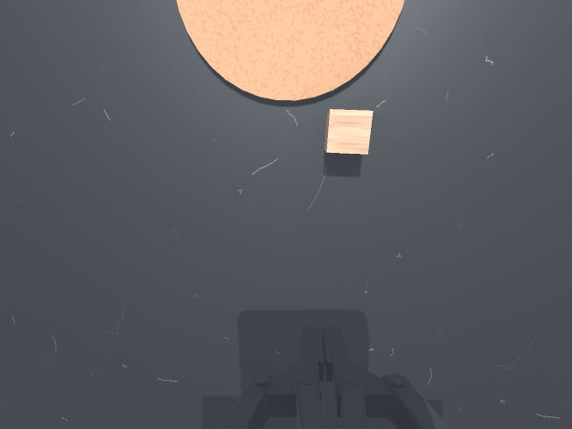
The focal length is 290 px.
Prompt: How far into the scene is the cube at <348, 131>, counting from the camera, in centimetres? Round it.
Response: 13 cm

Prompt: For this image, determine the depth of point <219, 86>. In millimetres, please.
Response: 144 mm

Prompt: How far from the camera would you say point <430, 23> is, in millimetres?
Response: 130 mm

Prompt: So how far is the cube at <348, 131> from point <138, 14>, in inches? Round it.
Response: 4 in

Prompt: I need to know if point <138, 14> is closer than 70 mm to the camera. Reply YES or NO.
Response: NO

